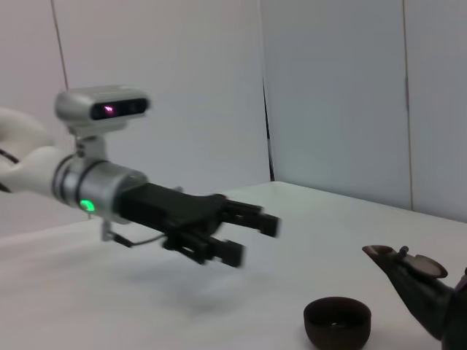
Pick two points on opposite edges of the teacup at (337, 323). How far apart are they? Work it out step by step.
Physical size ≈ 5.1 cm
Opposite edges: (304, 323), (371, 323)
Size in pixels = 371 − 304 = 67 px
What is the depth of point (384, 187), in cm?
72.3
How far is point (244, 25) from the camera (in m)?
0.905
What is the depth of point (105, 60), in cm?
78.7
